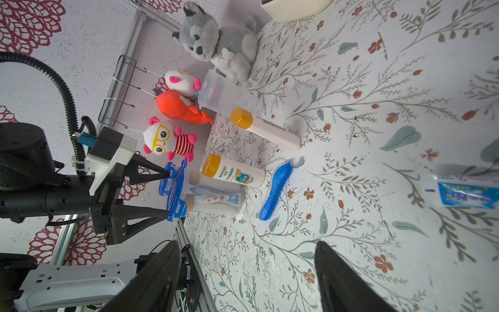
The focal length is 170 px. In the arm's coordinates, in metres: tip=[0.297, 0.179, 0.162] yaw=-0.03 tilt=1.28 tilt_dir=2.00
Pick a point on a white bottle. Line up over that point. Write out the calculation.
White bottle: pixel (250, 122)
Spot straight below the gripper: (380, 261)
Offset right in the picture ≈ -0.061 m
Offset up in the picture ≈ 0.153 m
Picture right, in the arm's axes = (cos(yaw), sin(yaw)) = (cos(-0.03), sin(-0.03)) = (1.000, -0.030)
Picture up, in the arm's axes = (-sin(yaw), cos(yaw)) = (0.030, 1.000)
Move = offset right * picture right + offset up * picture up = -0.061 * (1.000, -0.030) + 0.153 * (0.030, 1.000) = (-0.056, 0.155) m
Goal = tip + move = (0.297, 0.179) + (-0.056, 0.155) = (0.241, 0.334) m
Length of the move = sqrt((-0.056)^2 + 0.155^2) = 0.165 m
Already lined up (within 0.02 m)? 0.165 >= 0.02, so no
